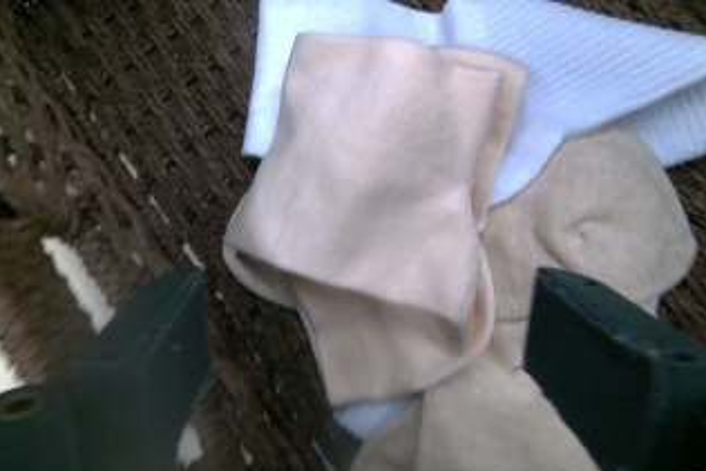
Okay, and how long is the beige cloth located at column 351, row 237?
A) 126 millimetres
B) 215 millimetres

A)

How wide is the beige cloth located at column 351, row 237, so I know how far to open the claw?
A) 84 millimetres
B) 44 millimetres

A)

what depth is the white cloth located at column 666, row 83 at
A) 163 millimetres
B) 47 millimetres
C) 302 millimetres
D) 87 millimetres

A)

